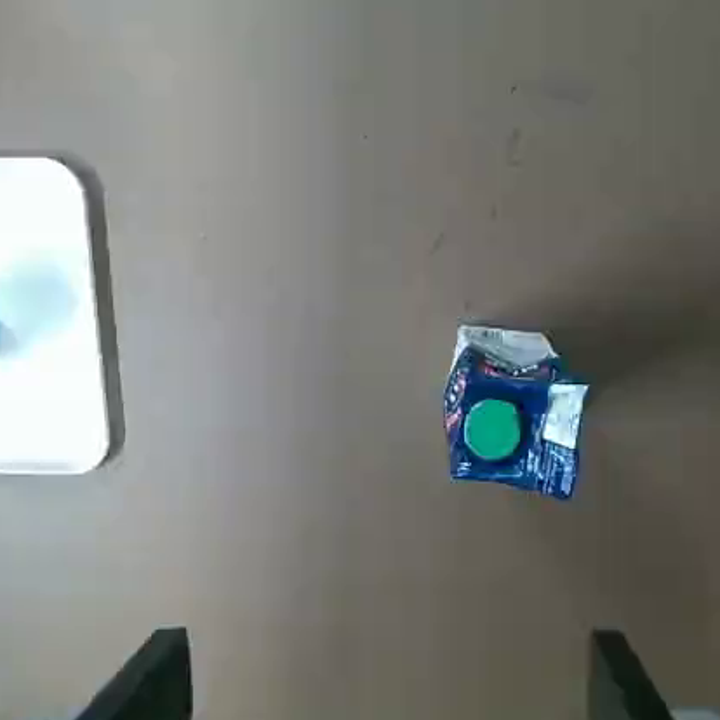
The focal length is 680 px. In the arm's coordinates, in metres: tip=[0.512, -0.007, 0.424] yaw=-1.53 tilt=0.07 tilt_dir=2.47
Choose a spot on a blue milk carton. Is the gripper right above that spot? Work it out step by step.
Blue milk carton: at (513, 416)
Where the gripper would land: (445, 389)
Offset right in the image ≈ 0.043 m
Offset up in the image ≈ 0.007 m, ignoring height (the point only appears below the landing spot because of the viewpoint)
Image right, in the arm's axes = (cos(yaw), sin(yaw)) = (cos(-1.53), sin(-1.53)) = (0.041, -0.999)
Image up, in the arm's axes = (-sin(yaw), cos(yaw)) = (0.999, 0.041)
Move = offset right × image right + offset up × image up = 0.043 × (0.041, -0.999) + 0.007 × (0.999, 0.041) = (0.009, -0.043) m
New position = tip + move = (0.512, -0.007) + (0.009, -0.043) = (0.521, -0.050) m
Length of the move = √(0.009² + (-0.043)²) = 0.044 m
Lined up (within 0.02 m)? 0.044 ≥ 0.02, so no
